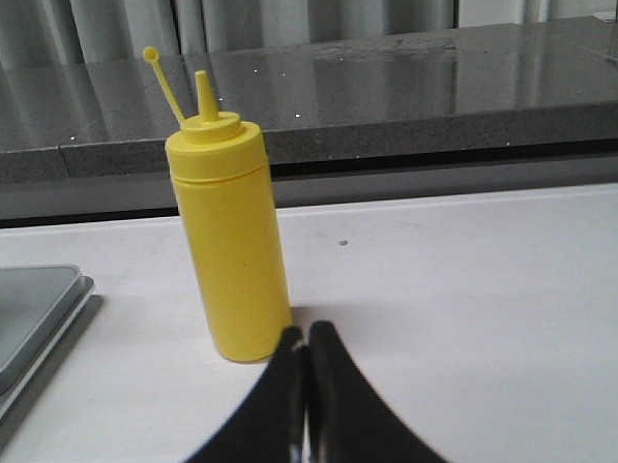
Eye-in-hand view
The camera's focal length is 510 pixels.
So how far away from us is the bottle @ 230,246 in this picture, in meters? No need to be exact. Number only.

0.32

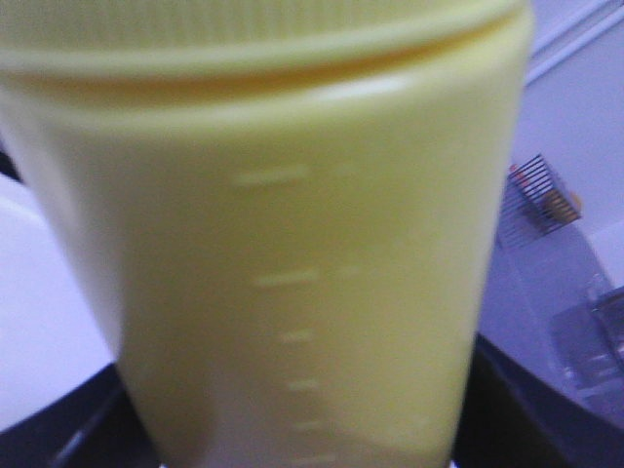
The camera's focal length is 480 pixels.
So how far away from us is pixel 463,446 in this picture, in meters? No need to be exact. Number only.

0.07

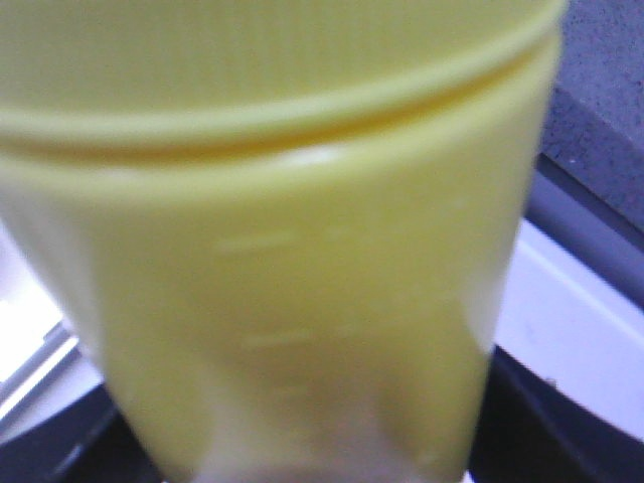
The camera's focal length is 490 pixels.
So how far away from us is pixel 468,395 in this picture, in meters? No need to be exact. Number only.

0.08

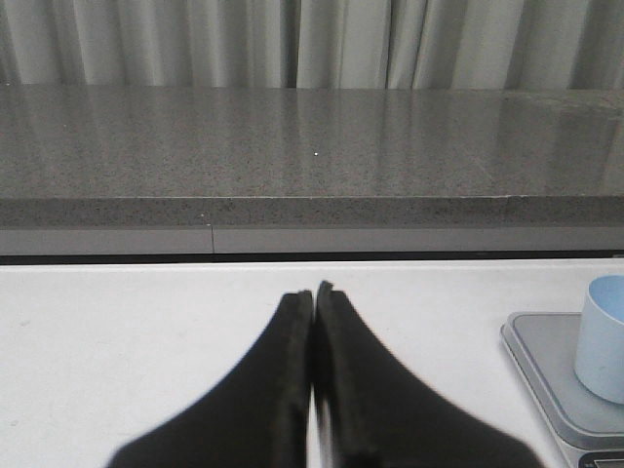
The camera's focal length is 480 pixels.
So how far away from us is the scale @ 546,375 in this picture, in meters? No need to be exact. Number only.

0.41

